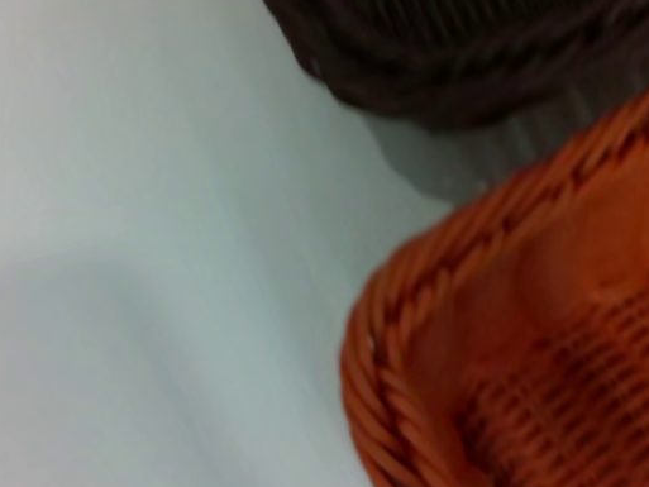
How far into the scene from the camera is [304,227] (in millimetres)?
255

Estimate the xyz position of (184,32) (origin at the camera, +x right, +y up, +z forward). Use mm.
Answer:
(-47, 71, 263)

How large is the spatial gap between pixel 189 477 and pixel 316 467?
0.136 feet

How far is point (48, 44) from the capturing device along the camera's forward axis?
0.868ft

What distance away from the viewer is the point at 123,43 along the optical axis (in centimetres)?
26.3

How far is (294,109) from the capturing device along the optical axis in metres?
0.259

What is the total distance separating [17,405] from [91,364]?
2.7 cm

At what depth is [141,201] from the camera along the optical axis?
0.840 feet

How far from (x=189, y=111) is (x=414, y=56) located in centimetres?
10.4

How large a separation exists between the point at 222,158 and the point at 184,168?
0.013 m

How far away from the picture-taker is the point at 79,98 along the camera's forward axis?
0.855ft

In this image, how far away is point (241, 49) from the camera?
10.30 inches

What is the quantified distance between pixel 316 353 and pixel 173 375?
0.155ft

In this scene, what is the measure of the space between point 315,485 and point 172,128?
0.415 ft

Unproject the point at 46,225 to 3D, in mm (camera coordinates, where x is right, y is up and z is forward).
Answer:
(-92, 6, 258)

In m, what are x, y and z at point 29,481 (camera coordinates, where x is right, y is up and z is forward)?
(-0.095, -0.077, 0.251)

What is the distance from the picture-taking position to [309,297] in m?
0.253

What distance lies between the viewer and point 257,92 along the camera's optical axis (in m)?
0.260
